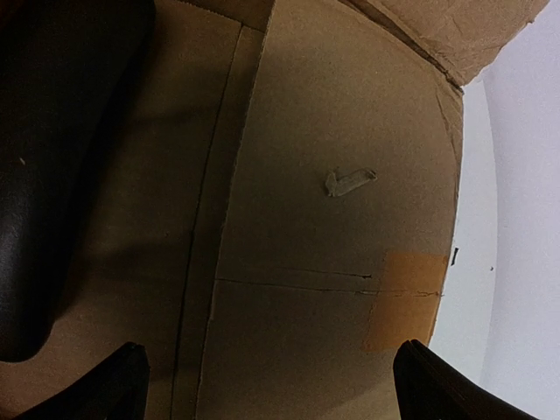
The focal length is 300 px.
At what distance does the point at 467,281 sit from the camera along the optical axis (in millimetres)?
320

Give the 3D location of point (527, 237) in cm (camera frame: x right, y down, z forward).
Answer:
(38.5, 4.1, 34.4)

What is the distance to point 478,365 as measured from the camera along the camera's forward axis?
40.2 cm

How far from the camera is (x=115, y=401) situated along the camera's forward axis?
75 millimetres

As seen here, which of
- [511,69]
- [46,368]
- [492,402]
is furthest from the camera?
[511,69]

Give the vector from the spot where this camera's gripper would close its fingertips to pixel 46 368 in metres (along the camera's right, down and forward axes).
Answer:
(-0.107, 0.023, 0.007)

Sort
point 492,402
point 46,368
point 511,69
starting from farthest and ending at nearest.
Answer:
point 511,69 → point 46,368 → point 492,402

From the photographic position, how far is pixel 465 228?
0.30 metres

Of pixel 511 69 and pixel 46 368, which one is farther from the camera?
pixel 511 69

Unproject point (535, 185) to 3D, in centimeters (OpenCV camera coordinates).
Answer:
(37.4, -3.5, 31.7)

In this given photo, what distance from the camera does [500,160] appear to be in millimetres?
359

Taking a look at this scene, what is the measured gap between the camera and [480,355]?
1.309 ft

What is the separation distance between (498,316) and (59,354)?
1.947 feet

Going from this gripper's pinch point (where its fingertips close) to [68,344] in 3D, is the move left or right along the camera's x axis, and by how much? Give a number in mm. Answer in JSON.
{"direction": "left", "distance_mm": 93}

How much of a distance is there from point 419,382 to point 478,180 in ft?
1.08

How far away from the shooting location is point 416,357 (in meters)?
0.08

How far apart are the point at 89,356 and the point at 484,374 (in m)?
0.67

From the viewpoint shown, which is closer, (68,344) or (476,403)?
(476,403)

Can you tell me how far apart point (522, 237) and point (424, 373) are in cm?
43.4

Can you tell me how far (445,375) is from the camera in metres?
0.07

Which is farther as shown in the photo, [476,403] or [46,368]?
[46,368]

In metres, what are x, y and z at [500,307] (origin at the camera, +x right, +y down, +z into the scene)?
(0.394, 0.169, 0.403)

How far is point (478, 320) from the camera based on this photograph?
0.36 metres

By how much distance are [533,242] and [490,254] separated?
0.08 metres

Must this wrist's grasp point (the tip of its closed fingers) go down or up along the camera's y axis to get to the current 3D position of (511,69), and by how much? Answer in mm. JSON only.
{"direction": "up", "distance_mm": 250}

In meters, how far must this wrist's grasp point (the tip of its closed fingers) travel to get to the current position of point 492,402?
0.07
